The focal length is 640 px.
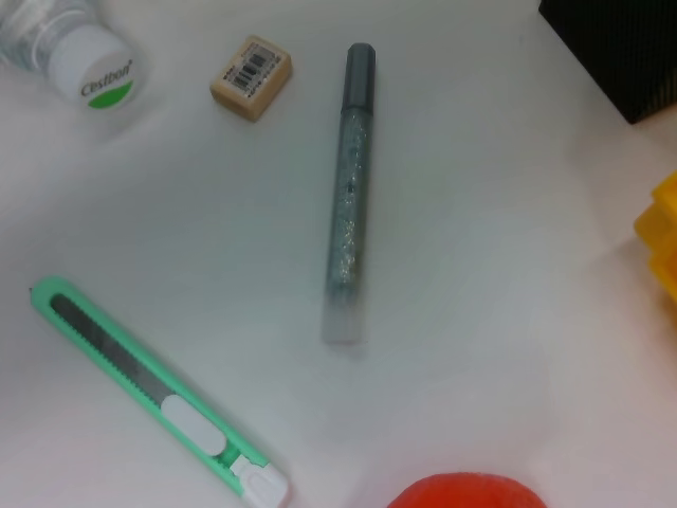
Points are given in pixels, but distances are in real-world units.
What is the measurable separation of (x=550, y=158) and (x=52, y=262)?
0.21m

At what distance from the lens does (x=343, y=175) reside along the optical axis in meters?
0.26

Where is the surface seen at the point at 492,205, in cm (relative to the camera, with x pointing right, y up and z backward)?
(6.1, 2.1, -26.5)

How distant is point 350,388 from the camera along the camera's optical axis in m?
0.24

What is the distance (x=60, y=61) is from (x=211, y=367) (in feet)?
0.43

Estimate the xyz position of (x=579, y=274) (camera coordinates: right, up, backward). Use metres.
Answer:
(0.092, -0.007, -0.255)

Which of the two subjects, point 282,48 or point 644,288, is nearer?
point 644,288

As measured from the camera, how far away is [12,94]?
0.29 meters

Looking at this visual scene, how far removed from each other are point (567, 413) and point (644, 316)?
0.05 meters

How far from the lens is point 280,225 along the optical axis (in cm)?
26.4

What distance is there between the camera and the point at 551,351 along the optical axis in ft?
0.80

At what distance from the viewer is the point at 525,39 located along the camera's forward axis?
29.3cm

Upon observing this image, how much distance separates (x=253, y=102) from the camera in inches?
10.67

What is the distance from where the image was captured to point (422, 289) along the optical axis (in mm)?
254

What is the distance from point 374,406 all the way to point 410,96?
135 millimetres

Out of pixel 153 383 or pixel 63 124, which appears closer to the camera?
pixel 153 383

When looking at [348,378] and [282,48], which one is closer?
[348,378]

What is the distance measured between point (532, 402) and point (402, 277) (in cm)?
6.7

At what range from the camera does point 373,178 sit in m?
0.27

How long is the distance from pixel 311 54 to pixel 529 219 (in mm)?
122

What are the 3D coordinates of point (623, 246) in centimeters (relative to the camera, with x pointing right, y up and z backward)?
(11.1, 0.4, -25.8)
